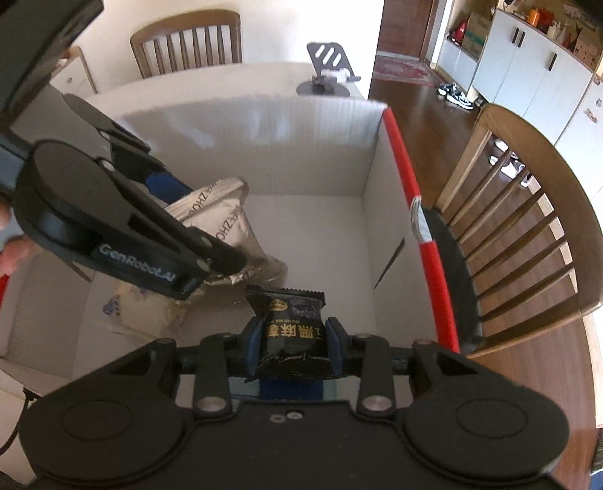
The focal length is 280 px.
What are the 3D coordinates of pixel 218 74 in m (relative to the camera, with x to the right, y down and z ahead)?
(-0.138, -0.331, 0.418)

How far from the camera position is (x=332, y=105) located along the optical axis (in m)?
0.186

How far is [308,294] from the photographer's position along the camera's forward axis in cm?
16.6

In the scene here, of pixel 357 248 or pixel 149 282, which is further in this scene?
pixel 357 248

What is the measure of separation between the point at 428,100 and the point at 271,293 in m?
2.290

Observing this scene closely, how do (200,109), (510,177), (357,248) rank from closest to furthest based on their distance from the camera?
(200,109), (357,248), (510,177)

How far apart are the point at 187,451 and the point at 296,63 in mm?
563

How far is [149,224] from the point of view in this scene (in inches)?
3.76

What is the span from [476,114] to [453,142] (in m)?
0.670

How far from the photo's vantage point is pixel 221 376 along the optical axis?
69 millimetres

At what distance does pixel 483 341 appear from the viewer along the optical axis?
0.510 meters

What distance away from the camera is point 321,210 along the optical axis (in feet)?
0.865

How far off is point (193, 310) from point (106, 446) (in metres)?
0.184

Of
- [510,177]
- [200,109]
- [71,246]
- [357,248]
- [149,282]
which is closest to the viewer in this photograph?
[71,246]

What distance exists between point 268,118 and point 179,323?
16.9 centimetres

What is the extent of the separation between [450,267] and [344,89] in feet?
1.484

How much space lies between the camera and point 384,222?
197 mm

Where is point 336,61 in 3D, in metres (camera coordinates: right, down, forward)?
(0.059, -0.278, 0.325)

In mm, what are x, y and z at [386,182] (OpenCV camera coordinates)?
(65, -54, 187)

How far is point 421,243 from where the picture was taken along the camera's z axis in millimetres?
132

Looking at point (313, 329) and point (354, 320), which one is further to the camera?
point (354, 320)

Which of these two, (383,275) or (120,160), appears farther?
(383,275)

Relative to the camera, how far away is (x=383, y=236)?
7.87 inches
